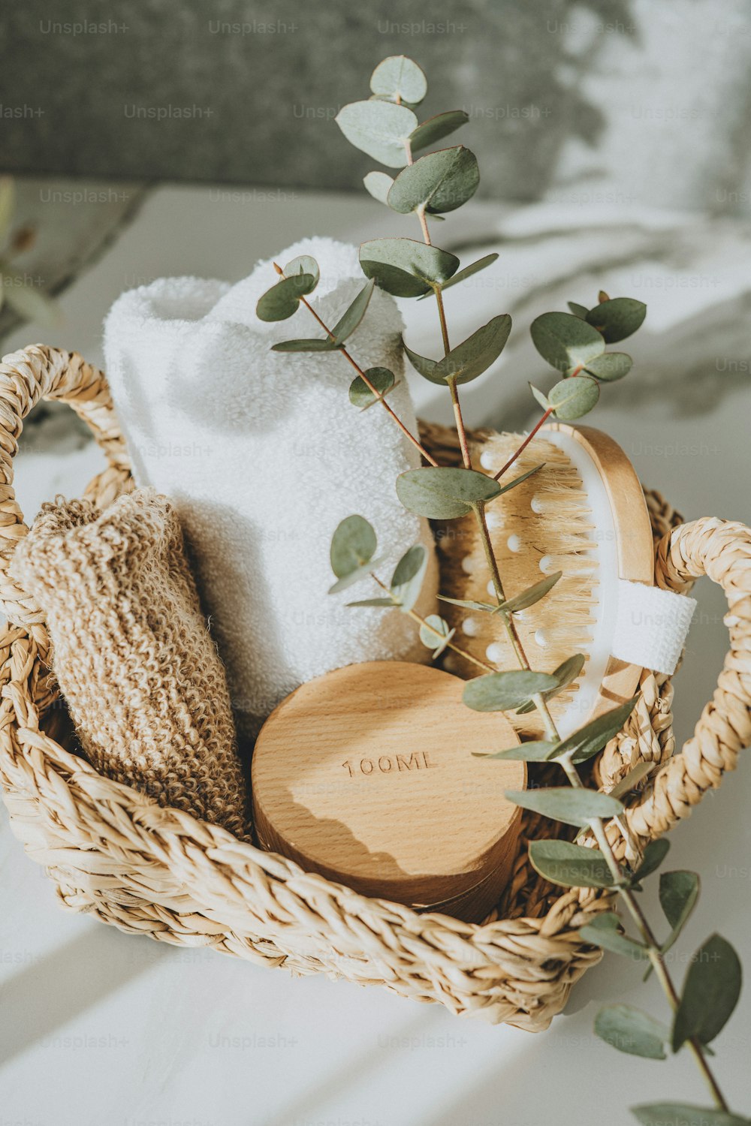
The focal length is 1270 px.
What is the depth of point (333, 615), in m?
0.401
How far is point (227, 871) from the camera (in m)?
0.347
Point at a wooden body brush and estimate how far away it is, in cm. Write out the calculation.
Position in the image: (568, 542)
Endpoints: (554, 425), (563, 736)
Size in the image = √((563 - 554)² + (736 - 425)²) = 311 px
True size ≈ 9.9 cm
Distance = focal length · true size / size in the image = 1270 · 9.9 / 311 = 40.4 cm
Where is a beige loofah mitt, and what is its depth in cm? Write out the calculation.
Position in the image: (137, 651)
Endpoints: (73, 502), (236, 833)
Size in the image = √((236 - 73)² + (833 - 502)²) = 369 px
True size ≈ 10.8 cm
Distance = focal length · true size / size in the image = 1270 · 10.8 / 369 = 37.2 cm
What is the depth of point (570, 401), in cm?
36.2
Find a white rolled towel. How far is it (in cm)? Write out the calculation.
Position in the image: (270, 465)
Endpoints: (223, 283), (324, 671)
Size in the image = √((324 - 223)² + (671 - 283)²) = 401 px
True size ≈ 12.6 cm
Distance = focal length · true size / size in the image = 1270 · 12.6 / 401 = 39.9 cm
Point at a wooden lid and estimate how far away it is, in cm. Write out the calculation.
Position in the image: (387, 783)
Endpoints: (261, 731), (516, 837)
Size in the image = √((516 - 261)² + (837 - 731)²) = 276 px
True size ≈ 8.2 cm
Distance = focal length · true size / size in the image = 1270 · 8.2 / 276 = 37.7 cm
